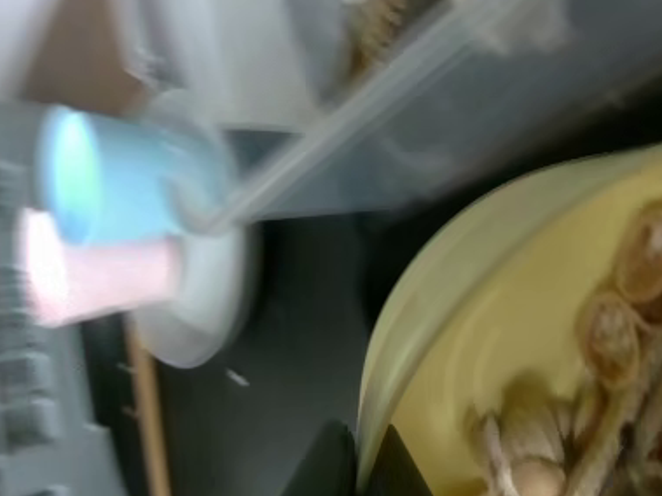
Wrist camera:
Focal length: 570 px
<question>Is the spot at (194, 400) nearer the camera than the spot at (65, 206) is?</question>
<answer>no</answer>
<question>The spot at (584, 14) is how far from the camera?</question>
<answer>189 millimeters</answer>
<question>For this image, is the spot at (161, 290) less than 600 millimeters away from the camera?</question>
<answer>yes</answer>
<question>The spot at (386, 112) or the spot at (196, 96), farther from camera?</question>
<answer>the spot at (196, 96)</answer>
<question>What's the distance from my viewpoint to the spot at (273, 486)?</question>
<answer>348 millimeters</answer>
<question>Measure the straight-line distance from the spot at (161, 290) to the spot at (273, 486).</question>
<answer>160 millimeters</answer>
